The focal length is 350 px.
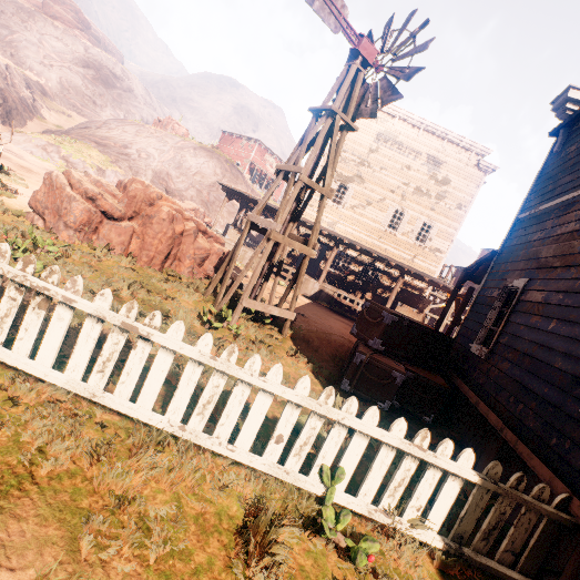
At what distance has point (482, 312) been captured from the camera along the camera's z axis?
8.03 metres

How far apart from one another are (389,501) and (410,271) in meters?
16.9

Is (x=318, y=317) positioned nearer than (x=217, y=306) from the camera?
No

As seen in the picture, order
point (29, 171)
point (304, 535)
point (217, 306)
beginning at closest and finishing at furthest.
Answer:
1. point (304, 535)
2. point (217, 306)
3. point (29, 171)

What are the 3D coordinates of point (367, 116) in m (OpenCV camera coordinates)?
(1.88, -4.21, 8.51)

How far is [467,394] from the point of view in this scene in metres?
6.62

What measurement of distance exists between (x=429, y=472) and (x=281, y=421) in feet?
4.96

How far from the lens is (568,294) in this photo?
5129mm

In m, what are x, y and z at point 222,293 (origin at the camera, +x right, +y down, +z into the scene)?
(-1.64, 0.07, 8.63)

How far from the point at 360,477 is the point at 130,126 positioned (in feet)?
139

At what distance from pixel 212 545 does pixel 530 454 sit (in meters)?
3.76

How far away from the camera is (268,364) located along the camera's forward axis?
21.2 feet

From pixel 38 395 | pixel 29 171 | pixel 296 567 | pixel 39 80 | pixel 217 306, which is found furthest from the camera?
pixel 39 80

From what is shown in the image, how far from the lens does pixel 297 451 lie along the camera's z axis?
3431mm

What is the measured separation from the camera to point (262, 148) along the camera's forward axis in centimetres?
5315

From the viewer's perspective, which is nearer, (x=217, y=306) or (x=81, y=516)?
(x=81, y=516)

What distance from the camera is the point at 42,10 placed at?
59781 millimetres

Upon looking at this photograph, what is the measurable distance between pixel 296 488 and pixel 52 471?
2040 millimetres

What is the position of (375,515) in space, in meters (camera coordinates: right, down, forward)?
(0.80, 2.11, 3.39)

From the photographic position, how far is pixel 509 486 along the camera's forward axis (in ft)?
11.2

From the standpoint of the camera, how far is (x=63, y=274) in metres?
5.82

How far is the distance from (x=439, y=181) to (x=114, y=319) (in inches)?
932

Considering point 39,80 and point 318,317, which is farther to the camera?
point 39,80
